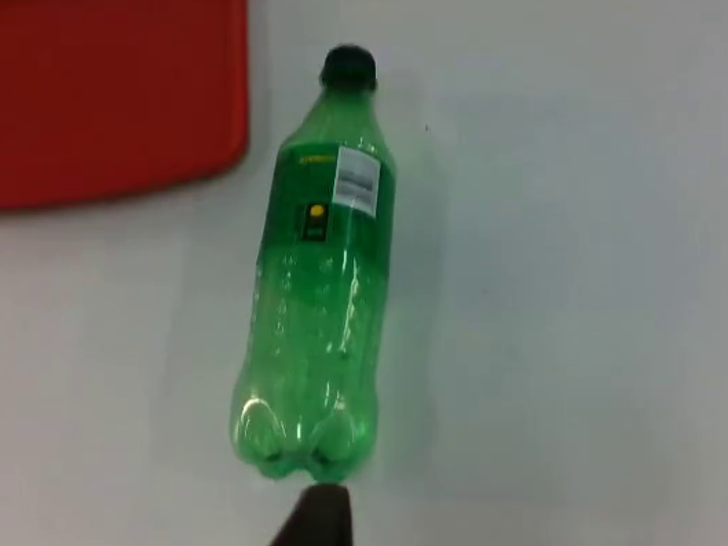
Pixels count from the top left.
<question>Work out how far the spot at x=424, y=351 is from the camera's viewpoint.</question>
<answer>41.5 cm</answer>
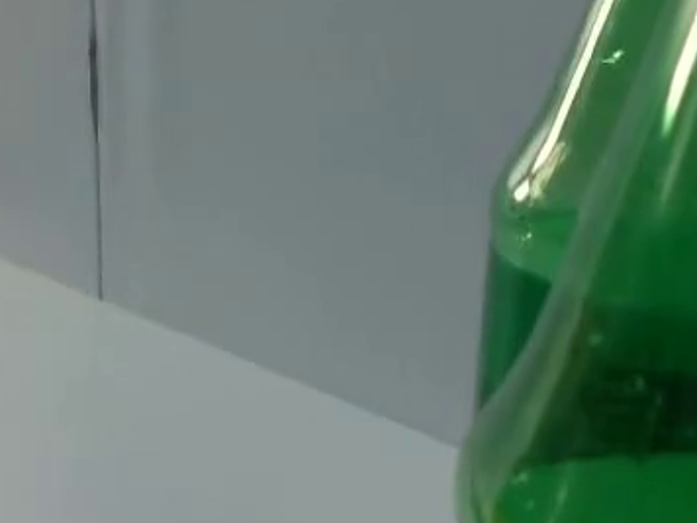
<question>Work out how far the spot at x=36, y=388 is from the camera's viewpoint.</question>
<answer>54.5 cm</answer>
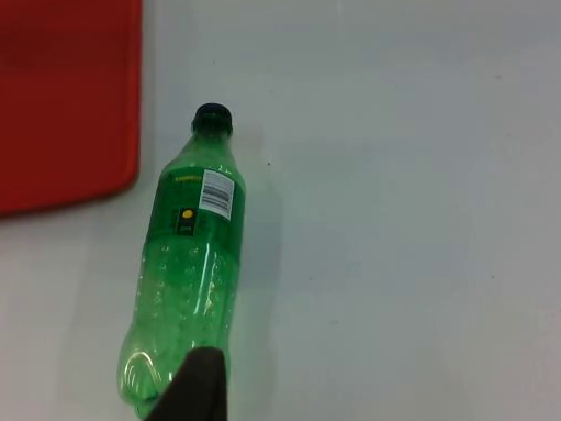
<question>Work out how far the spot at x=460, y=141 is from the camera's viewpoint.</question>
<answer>55.3 cm</answer>
